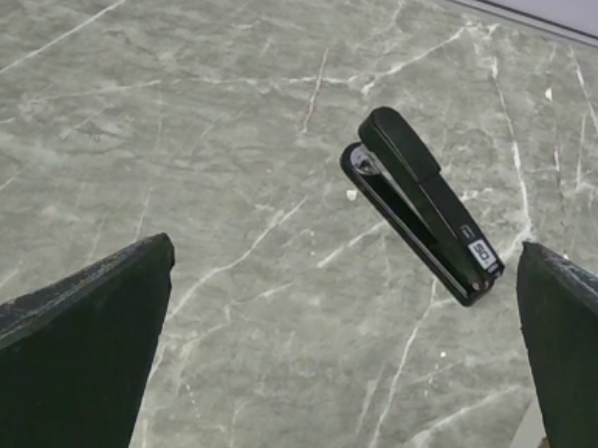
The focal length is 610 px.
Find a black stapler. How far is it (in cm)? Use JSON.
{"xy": [419, 202], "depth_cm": 42.8}
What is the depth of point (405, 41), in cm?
58.7
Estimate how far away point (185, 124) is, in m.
0.46
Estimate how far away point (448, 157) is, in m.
0.51
